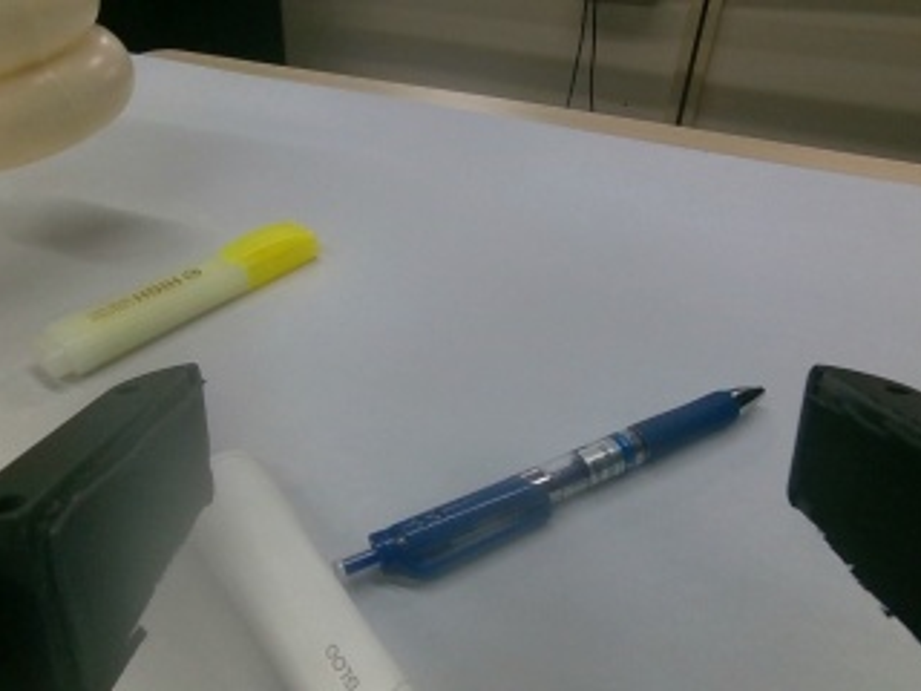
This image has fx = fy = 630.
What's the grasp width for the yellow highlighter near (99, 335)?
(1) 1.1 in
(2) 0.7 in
2
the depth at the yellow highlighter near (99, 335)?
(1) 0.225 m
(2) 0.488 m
1
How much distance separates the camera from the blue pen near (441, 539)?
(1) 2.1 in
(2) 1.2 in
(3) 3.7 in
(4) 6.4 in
4
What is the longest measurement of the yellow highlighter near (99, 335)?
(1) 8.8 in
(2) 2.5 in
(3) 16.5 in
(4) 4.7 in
4
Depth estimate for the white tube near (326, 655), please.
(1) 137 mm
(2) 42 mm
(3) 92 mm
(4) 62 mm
1
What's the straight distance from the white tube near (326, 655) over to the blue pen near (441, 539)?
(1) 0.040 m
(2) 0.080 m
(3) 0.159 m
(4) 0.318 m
1
